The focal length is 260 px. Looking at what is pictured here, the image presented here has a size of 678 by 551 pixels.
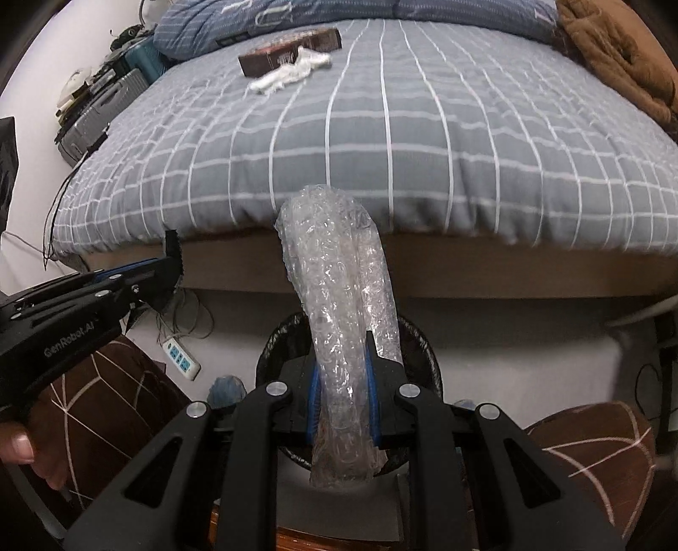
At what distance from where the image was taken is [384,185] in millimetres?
188

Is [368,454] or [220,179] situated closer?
[368,454]

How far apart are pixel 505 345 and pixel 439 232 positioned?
0.522m

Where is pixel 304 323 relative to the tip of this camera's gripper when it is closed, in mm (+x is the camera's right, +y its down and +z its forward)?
(-66, 39, 286)

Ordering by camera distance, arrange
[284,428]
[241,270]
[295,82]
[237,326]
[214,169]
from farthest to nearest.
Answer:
[237,326] → [241,270] → [295,82] → [214,169] → [284,428]

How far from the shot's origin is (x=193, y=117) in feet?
0.877

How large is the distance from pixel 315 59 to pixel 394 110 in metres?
0.203

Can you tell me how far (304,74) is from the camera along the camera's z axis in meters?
0.266

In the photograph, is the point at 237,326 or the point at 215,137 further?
the point at 237,326

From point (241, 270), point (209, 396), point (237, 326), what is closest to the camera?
point (241, 270)

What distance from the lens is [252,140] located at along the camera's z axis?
208 mm

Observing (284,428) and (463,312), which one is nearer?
(284,428)

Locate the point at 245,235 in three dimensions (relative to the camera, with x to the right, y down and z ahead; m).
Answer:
(-0.114, -0.047, 0.283)

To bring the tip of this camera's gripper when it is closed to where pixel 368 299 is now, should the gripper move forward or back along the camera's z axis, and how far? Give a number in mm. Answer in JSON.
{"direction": "back", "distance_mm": 18}

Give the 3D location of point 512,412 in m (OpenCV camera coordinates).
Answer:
(0.418, 0.339, 0.489)

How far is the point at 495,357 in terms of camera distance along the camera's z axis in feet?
1.821

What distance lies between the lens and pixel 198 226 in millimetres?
236

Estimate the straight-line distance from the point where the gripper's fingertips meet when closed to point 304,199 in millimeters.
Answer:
79

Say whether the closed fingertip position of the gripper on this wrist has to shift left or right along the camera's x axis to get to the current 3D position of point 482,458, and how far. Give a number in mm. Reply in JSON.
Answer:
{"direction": "right", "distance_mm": 35}

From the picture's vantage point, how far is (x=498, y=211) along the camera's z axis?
18.6cm

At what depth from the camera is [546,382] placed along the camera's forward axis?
49.5 centimetres

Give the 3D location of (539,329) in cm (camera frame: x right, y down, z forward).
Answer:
(52.9, 14.3, 55.7)

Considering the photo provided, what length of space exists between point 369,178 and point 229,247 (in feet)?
0.681

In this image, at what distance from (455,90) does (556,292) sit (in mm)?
347

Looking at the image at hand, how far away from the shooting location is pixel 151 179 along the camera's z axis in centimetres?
23.0

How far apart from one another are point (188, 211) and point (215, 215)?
3.4cm

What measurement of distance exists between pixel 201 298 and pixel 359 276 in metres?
0.806
